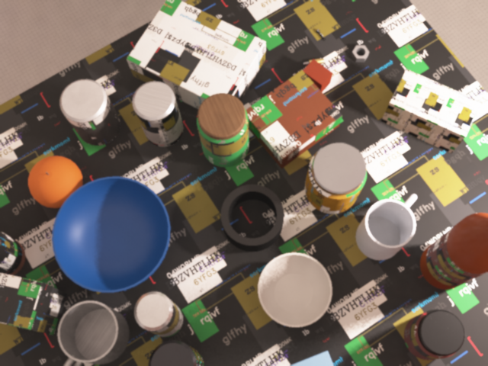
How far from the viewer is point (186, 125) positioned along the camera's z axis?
1097mm

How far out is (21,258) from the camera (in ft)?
3.34

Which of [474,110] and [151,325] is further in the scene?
[474,110]

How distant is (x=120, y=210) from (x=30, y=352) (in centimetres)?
25.9

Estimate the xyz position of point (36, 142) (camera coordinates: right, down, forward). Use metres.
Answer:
(-0.356, -0.069, 1.093)

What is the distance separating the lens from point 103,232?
3.409 ft

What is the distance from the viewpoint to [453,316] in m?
0.90

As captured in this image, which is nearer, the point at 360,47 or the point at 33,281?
the point at 33,281

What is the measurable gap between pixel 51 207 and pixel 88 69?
0.26m

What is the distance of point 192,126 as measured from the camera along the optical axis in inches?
43.17

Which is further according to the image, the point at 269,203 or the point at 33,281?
the point at 269,203

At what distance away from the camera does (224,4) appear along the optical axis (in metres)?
1.17

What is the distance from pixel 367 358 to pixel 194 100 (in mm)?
501

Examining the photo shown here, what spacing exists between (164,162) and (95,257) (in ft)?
0.63

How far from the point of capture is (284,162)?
1.05 metres

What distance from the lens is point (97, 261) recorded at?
1.02 meters

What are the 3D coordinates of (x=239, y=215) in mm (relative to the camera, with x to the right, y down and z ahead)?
(-7, 53, 1047)
